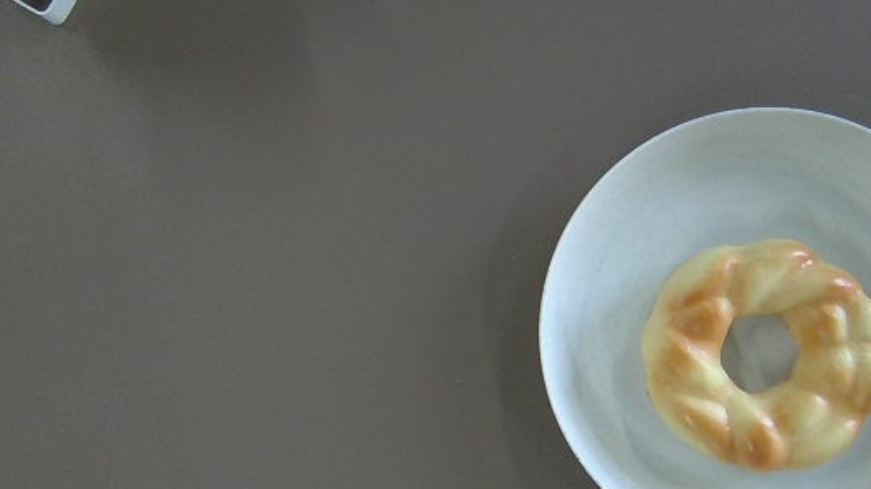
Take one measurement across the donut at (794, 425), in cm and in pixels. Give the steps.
Actual size ≈ 9.9 cm
Edges: (760, 242), (768, 470)
Size in the image = √((768 - 760)² + (470 - 242)²) = 228 px
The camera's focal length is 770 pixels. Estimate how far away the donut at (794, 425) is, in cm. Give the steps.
Depth = focal length × actual size / size in the image = 770 × 9.9 / 228 = 33.4 cm
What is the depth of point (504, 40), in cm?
37.9
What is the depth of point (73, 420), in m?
0.385
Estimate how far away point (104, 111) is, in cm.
39.3
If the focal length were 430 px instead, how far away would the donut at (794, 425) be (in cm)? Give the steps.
Depth = focal length × actual size / size in the image = 430 × 9.9 / 228 = 18.7 cm
